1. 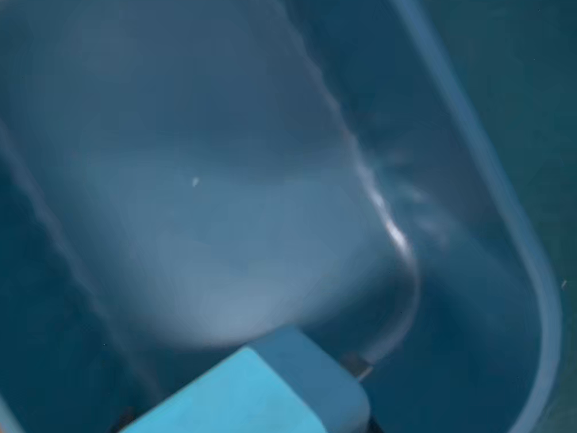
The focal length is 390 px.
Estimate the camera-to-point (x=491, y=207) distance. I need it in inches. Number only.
5.1
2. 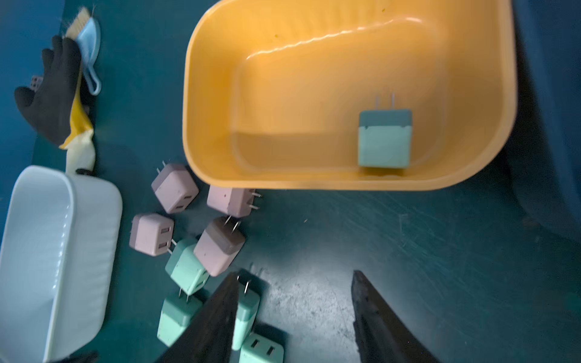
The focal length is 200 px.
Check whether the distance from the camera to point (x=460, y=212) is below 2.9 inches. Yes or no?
No.
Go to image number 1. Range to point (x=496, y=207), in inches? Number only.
5.0
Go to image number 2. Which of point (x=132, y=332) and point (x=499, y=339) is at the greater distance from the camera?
point (x=132, y=332)
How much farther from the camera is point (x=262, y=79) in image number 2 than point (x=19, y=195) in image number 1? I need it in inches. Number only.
3.4
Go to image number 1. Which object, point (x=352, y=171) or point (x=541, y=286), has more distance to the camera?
point (x=352, y=171)
